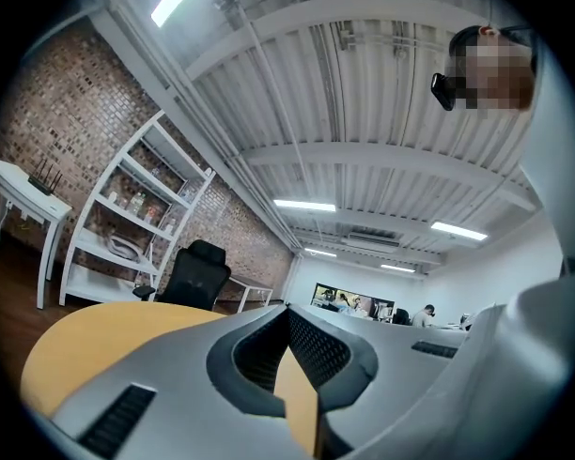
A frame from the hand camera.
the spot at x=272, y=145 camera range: 1.95 metres
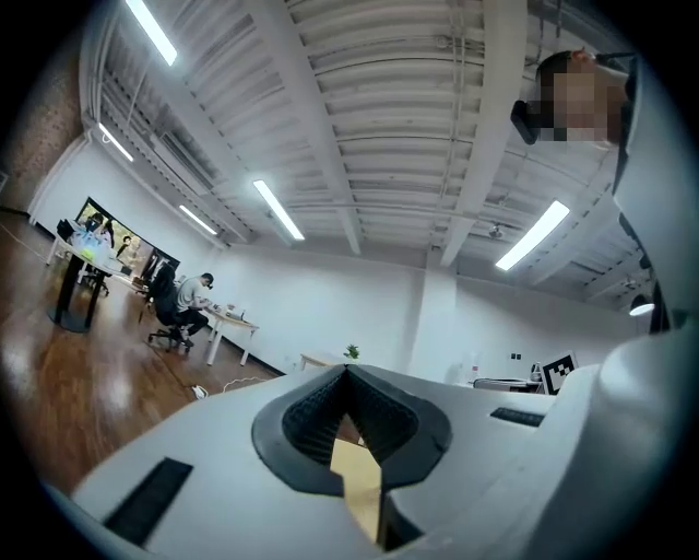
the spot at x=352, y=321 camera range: 2.52 metres
